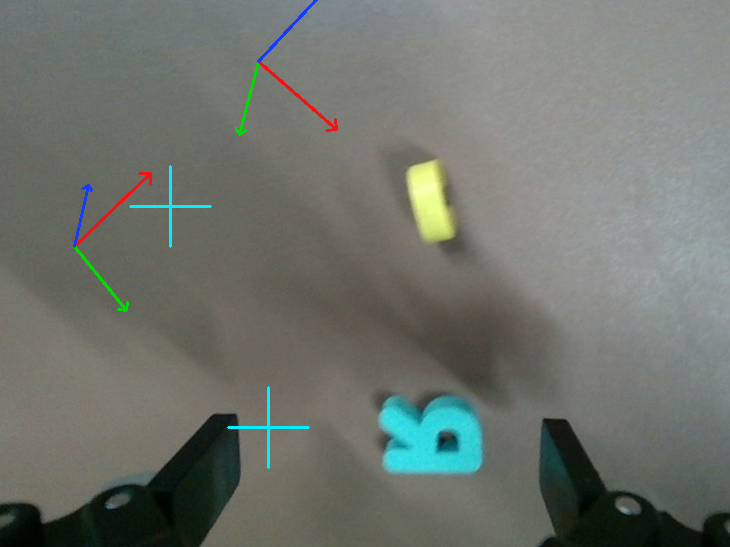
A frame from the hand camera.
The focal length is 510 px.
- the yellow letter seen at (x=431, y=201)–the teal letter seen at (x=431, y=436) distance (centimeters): 8.3
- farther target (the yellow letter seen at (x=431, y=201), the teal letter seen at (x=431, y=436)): teal letter
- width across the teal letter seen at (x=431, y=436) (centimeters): 3.2
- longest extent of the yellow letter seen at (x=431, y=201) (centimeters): 2.3
